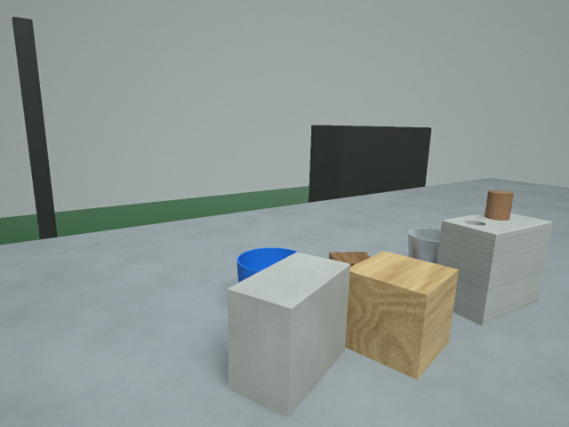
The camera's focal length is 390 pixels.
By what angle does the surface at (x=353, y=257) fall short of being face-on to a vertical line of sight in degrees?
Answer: Around 0°
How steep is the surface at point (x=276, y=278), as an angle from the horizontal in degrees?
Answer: Around 0°
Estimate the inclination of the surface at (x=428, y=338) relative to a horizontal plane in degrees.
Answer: Around 90°
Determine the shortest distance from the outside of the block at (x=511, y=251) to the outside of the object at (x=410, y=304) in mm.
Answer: Around 45 mm
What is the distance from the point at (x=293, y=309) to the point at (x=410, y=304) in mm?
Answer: Around 84 mm
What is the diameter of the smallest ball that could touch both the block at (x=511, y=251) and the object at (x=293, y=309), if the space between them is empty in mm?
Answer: Around 119 mm
